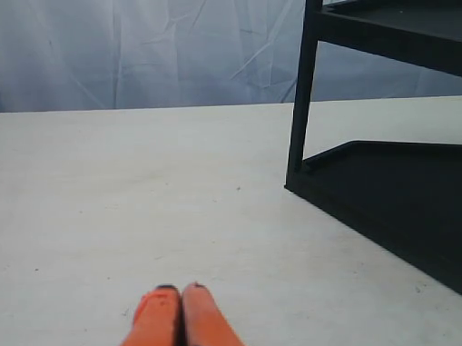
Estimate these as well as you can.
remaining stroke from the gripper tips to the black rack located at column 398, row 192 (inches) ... 13.5
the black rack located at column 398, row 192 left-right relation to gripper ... right
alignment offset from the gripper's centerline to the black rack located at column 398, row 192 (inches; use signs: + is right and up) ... 9.1, -3.5
